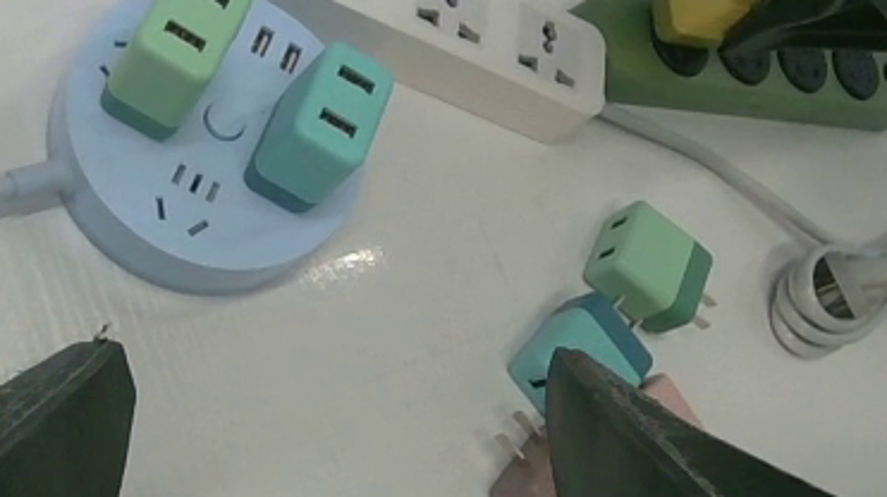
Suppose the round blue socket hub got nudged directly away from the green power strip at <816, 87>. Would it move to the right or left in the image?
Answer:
Left.
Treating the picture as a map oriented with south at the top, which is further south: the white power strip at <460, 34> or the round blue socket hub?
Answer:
The white power strip.
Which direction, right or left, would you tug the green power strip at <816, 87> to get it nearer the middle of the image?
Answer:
Left.
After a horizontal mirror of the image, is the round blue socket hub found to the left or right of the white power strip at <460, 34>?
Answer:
Right.
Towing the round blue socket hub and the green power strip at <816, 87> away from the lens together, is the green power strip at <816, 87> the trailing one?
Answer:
No.
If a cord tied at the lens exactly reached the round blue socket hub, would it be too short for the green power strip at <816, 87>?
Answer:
Yes.
